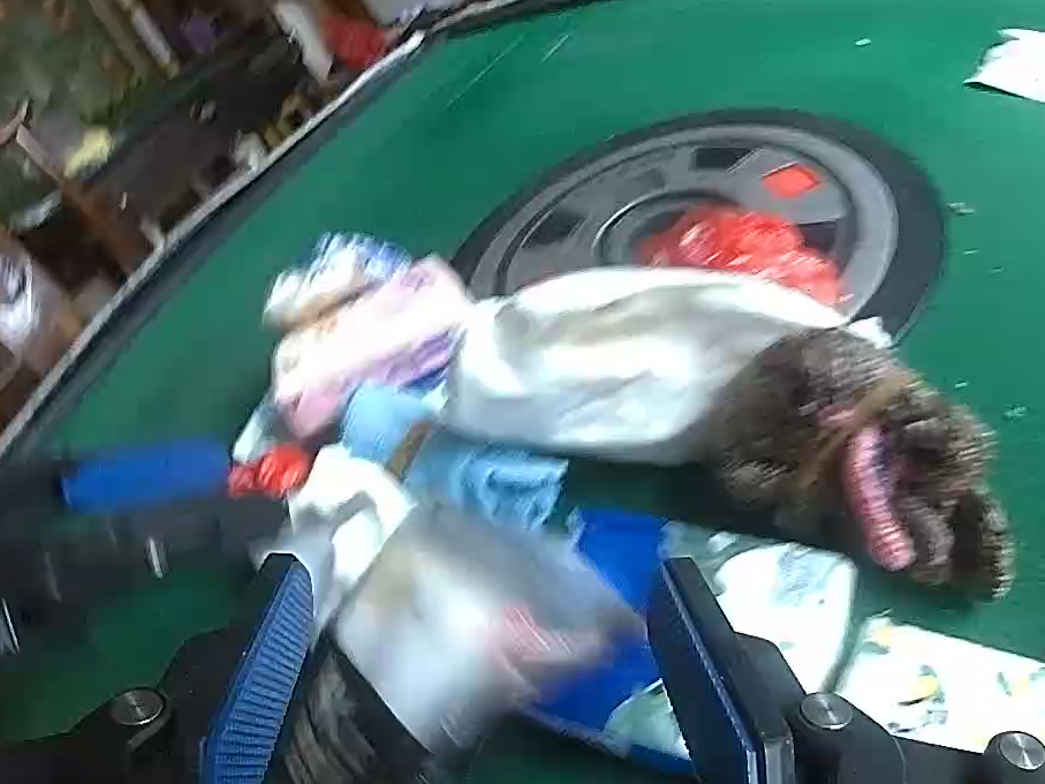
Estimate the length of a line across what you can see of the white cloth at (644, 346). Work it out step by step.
True size ≈ 5.1 cm
Edge pixels: (632, 459), (653, 269)
Apparent size = √((653 − 632)² + (459 − 269)²) = 191 px
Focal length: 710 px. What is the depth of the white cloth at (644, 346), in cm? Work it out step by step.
Depth = focal length × true size / apparent size = 710 × 5.1 / 191 = 19.0 cm
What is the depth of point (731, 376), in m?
0.173
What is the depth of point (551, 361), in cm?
18.8
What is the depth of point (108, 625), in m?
0.262
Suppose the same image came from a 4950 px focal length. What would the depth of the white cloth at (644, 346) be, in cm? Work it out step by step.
Depth = focal length × true size / apparent size = 4950 × 5.1 / 191 = 132.2 cm
